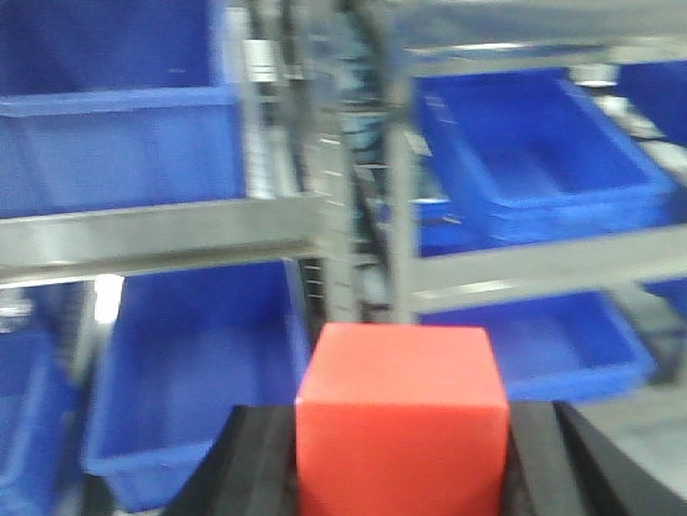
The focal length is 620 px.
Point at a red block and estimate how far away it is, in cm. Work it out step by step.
Position in the image: (402, 441)
Opposite edges: (296, 446), (507, 453)
Apparent size = √((507 − 296)² + (453 − 446)²) = 211 px
Actual size ≈ 3.4 cm
Depth = focal length × actual size ÷ apparent size = 620 × 3.4 ÷ 211 = 10.0 cm
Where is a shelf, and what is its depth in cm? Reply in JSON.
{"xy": [187, 232], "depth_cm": 79.2}
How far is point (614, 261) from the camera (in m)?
1.097
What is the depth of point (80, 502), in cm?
112.0
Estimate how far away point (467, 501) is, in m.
0.103
